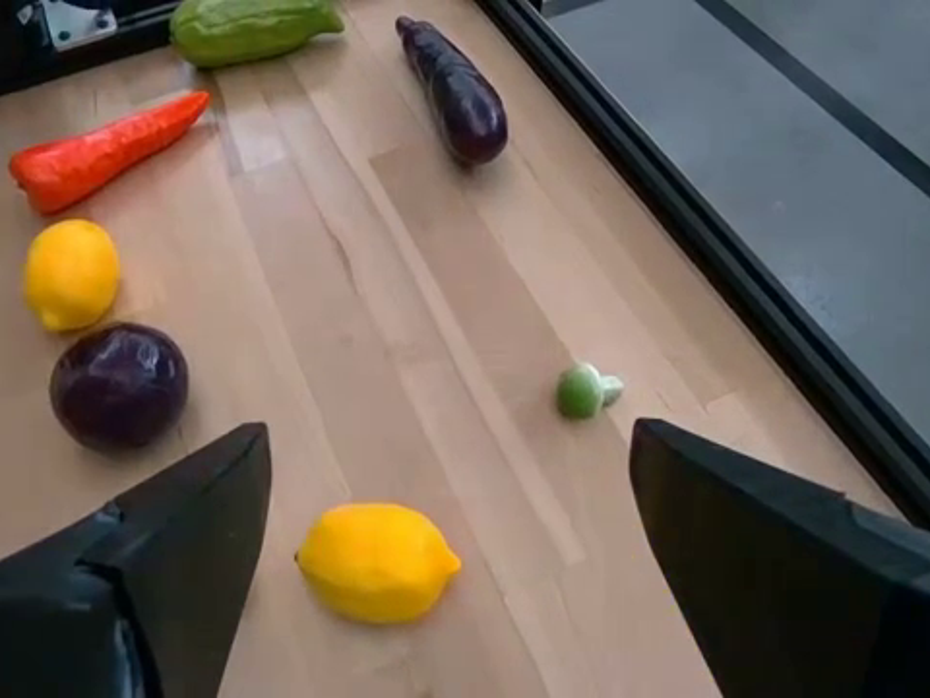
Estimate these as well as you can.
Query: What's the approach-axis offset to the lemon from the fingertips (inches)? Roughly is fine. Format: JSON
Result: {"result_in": 5}
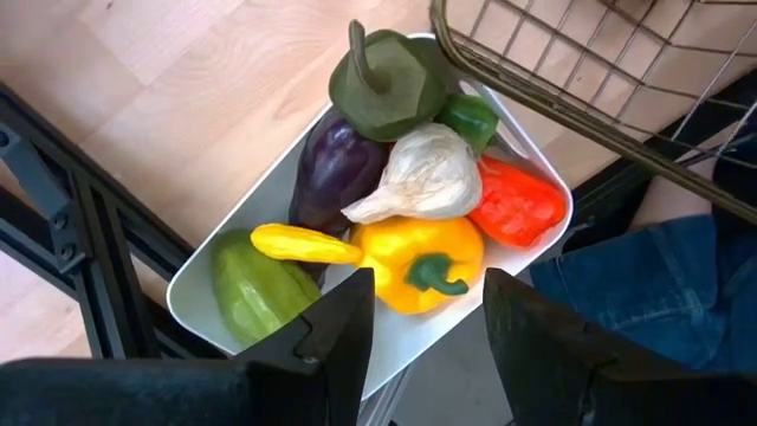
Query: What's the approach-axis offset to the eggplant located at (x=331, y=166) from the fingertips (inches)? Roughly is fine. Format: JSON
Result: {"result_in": 4}
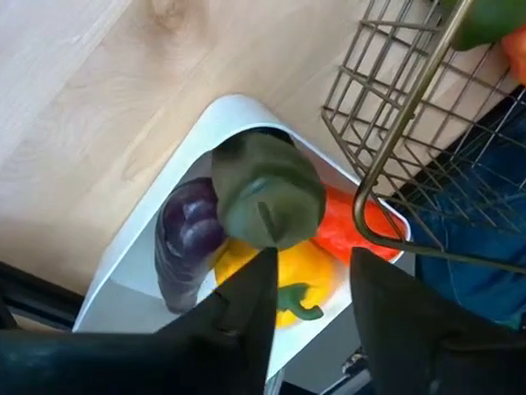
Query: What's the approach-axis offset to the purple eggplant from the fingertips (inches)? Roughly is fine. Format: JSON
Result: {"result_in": 3}
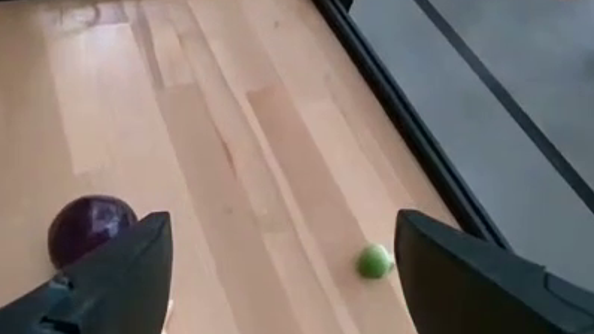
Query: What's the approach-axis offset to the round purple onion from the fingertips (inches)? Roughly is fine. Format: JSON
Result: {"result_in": 9}
